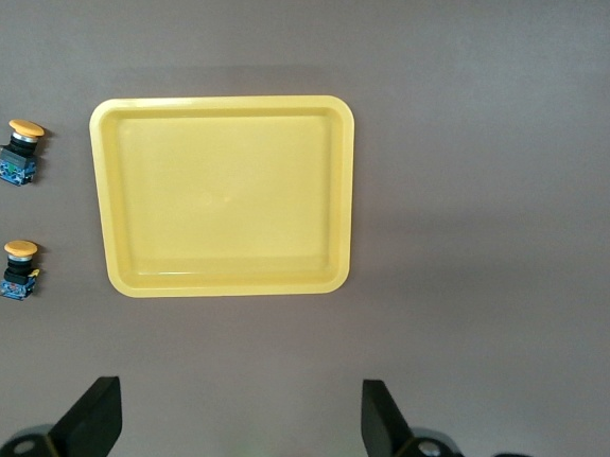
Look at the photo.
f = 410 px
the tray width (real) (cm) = 33
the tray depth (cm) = 56
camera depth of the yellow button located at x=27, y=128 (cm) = 51
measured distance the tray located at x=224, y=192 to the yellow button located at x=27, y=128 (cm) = 26
